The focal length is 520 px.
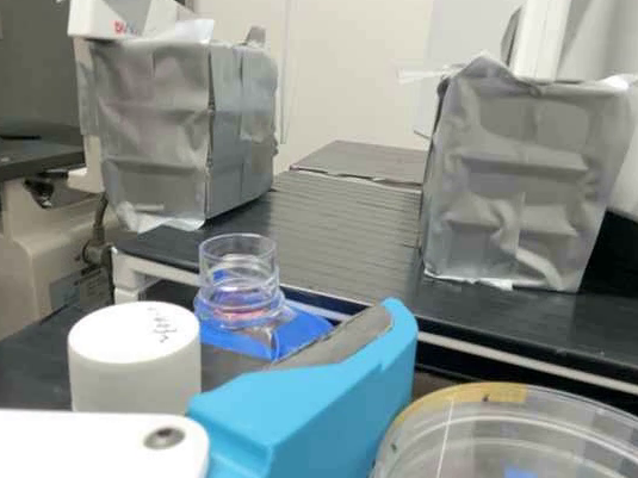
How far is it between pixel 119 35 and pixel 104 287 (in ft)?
0.71

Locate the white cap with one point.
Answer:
(135, 362)

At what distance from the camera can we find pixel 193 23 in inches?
13.05

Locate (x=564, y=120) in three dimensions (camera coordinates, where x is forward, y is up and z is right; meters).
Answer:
(0.266, 0.060, 0.125)

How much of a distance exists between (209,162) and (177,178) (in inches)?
1.02

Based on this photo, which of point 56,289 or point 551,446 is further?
point 56,289

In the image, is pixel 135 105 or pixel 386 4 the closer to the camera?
pixel 135 105

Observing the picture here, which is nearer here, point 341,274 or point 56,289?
point 341,274

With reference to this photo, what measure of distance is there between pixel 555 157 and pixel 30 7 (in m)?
1.10

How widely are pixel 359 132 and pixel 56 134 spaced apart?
742 mm

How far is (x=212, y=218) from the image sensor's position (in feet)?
1.21

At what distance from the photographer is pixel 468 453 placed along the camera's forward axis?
14.3cm

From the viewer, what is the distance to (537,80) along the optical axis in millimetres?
258

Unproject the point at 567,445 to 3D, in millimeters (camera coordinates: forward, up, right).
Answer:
(147, -59, 71)

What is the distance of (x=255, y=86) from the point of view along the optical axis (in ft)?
1.24

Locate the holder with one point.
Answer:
(286, 331)

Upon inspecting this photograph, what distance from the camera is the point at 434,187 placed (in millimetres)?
290

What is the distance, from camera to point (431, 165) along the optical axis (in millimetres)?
307

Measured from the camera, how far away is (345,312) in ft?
0.87
